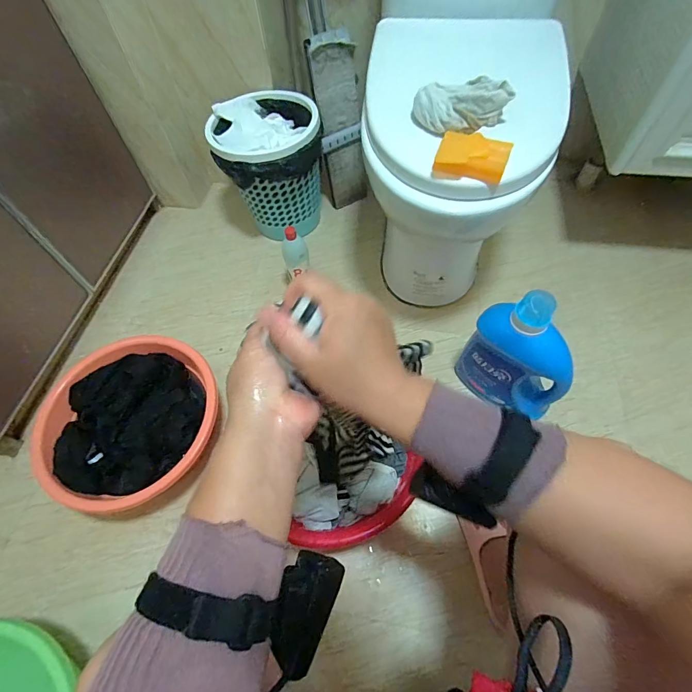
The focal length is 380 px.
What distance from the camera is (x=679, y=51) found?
61.7cm

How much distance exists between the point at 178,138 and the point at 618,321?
1.22 m

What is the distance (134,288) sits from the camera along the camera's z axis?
102.9 centimetres

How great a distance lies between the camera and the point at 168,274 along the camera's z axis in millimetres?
1053

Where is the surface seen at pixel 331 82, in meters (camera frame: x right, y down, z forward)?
(-0.033, -0.617, 0.892)

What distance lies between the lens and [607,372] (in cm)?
83.5

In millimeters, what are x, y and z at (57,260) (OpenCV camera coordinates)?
(-654, -195, 862)

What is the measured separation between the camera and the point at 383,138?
24.61 inches

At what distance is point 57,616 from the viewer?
66.9 centimetres

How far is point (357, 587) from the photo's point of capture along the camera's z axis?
66.3cm

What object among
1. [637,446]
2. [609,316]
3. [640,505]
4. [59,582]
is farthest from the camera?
[609,316]

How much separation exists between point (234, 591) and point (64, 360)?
3.015ft

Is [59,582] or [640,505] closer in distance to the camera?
[640,505]

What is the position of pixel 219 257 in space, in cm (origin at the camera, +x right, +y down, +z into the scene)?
(-35.3, -24.8, 106.0)

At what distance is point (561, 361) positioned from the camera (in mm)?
654

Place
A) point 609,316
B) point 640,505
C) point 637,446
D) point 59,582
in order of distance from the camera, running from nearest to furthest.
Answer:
point 640,505, point 59,582, point 637,446, point 609,316

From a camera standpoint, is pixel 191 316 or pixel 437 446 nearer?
pixel 437 446

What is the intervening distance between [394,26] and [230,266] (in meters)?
0.65

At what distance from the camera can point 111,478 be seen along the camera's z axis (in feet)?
2.31

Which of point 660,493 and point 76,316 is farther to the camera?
point 76,316

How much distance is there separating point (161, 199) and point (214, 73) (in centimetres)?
38.1

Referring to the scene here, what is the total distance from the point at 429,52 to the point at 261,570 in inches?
34.09

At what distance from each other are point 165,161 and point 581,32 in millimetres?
1106
